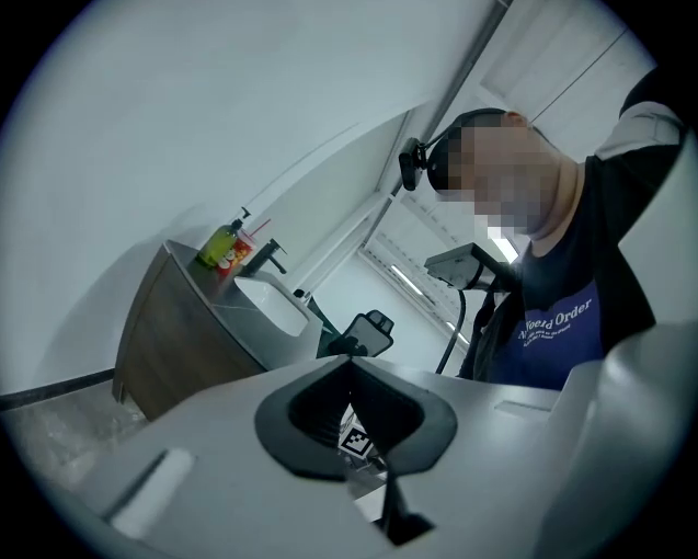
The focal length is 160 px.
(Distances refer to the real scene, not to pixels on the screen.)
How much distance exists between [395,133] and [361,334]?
2.041 meters

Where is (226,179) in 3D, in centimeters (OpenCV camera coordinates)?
(-34.3, -28.2, 35.6)

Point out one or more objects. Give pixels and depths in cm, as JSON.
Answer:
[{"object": "green soap bottle", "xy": [220, 243], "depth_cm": 36.2}]

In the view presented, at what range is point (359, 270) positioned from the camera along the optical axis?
5126 mm

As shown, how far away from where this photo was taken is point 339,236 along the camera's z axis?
7.128ft

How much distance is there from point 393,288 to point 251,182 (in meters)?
5.002

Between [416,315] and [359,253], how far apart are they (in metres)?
2.668

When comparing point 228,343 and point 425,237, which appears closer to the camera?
point 228,343

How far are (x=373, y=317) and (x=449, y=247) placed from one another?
1.727 metres

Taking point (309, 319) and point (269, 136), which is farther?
point (309, 319)

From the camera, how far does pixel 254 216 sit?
57.6 cm

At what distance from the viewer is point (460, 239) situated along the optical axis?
88.71 inches

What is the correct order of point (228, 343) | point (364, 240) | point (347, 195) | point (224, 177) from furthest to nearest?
point (364, 240) → point (347, 195) → point (224, 177) → point (228, 343)

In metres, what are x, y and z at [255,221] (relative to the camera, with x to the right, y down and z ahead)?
(-0.485, -0.301, 0.770)

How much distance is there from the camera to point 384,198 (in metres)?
2.390

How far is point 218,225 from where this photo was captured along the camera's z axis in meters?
0.452

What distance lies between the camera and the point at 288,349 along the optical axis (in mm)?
402

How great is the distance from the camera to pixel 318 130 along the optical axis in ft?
1.551
